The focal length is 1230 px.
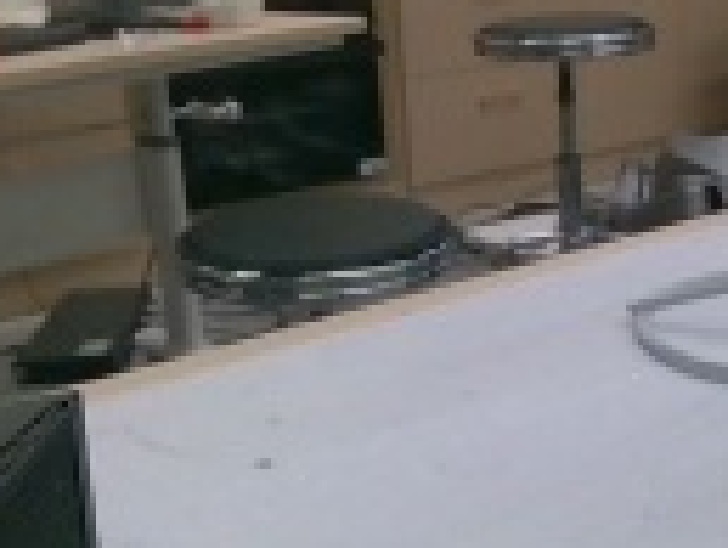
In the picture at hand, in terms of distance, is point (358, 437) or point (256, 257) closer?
point (358, 437)

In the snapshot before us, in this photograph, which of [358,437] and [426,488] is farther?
[358,437]

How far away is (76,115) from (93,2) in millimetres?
341

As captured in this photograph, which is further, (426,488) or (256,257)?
(256,257)

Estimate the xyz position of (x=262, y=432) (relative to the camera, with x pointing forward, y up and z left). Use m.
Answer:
(0.430, -0.055, 0.034)

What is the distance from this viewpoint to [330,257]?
133.5cm

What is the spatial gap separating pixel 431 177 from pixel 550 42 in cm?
108.0

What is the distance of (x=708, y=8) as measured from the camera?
3403 mm

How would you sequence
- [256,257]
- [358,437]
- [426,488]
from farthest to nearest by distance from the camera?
[256,257] > [358,437] > [426,488]

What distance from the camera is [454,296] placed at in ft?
1.805

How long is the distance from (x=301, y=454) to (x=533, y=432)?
0.255ft

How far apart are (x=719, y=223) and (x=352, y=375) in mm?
257

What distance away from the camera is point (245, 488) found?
15.33 inches

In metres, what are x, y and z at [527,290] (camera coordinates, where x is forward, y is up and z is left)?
(0.549, -0.008, -0.075)

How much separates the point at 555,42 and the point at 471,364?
1.663 meters

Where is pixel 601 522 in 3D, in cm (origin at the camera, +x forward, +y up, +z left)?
(34.5, -7.2, -6.9)

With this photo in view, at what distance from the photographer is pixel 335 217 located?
1507 mm

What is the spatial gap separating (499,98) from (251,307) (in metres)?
1.937

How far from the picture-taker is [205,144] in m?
2.882

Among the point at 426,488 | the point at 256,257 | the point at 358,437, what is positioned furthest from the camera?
the point at 256,257

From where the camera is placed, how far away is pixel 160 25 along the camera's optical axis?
182.5cm

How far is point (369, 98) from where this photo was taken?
306.7 cm

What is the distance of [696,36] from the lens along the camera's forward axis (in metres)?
3.400
